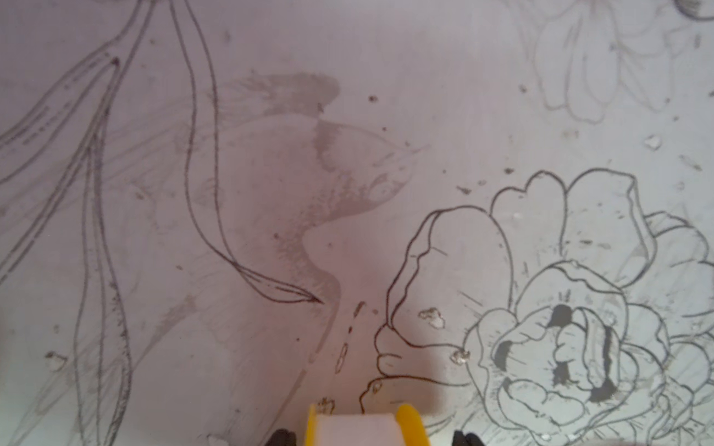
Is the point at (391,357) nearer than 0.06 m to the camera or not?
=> no
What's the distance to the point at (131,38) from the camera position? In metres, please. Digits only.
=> 0.084
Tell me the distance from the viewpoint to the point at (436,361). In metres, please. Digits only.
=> 0.101
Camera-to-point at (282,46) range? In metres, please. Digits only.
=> 0.086
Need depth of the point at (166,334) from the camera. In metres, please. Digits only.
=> 0.095
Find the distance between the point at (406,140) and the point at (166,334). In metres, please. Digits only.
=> 0.075
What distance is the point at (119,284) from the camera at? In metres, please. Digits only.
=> 0.092
